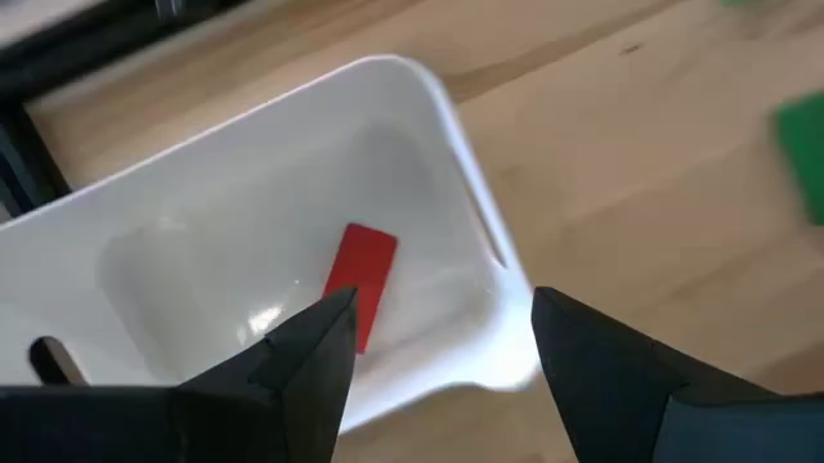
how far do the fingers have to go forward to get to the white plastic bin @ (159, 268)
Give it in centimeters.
11.0 cm
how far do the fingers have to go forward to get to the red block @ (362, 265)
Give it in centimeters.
11.3 cm
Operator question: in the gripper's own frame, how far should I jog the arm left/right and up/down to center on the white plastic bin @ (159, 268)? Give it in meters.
0.151 m to the left, then 0.039 m down
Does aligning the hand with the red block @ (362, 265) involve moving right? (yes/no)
No
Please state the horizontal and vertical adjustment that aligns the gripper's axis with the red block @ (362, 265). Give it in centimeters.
3.9 cm to the left, then 3.8 cm down
